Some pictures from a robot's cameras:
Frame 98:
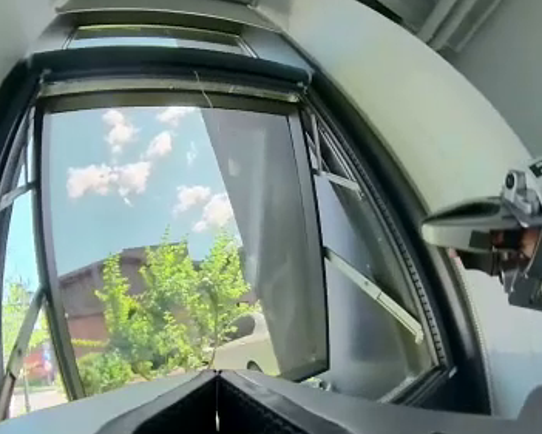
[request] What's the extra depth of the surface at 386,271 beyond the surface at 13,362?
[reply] 32.5 centimeters.
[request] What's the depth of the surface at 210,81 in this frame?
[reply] 54.8 centimeters.
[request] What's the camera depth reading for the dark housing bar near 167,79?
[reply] 49.5 centimeters.
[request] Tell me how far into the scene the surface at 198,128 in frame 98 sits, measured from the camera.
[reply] 57.4 centimeters.
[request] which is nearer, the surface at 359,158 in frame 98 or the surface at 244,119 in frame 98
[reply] The surface at 359,158 in frame 98.
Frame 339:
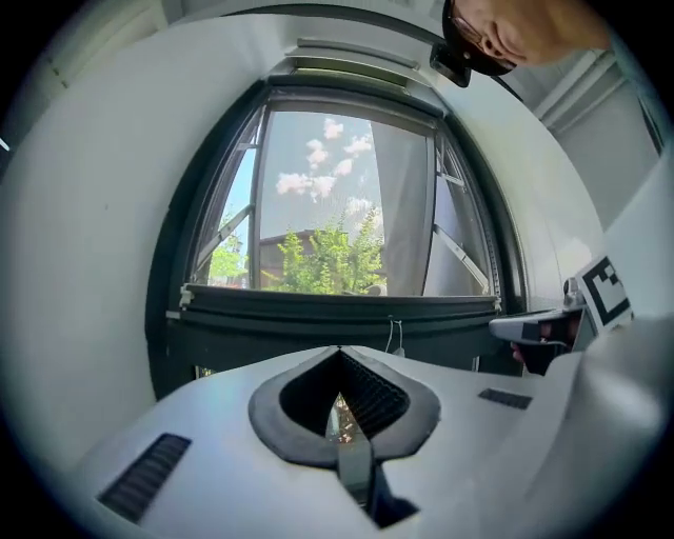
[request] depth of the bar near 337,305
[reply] 23.8 centimeters.
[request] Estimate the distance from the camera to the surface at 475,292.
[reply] 37.7 centimeters.
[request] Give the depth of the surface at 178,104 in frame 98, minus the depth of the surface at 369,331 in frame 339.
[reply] 31.4 centimeters.
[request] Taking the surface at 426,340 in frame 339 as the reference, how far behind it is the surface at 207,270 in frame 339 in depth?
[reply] 5.3 centimeters.
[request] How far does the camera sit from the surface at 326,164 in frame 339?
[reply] 51.3 centimeters.
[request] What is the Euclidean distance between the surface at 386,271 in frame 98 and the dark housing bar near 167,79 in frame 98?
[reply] 65.3 centimeters.
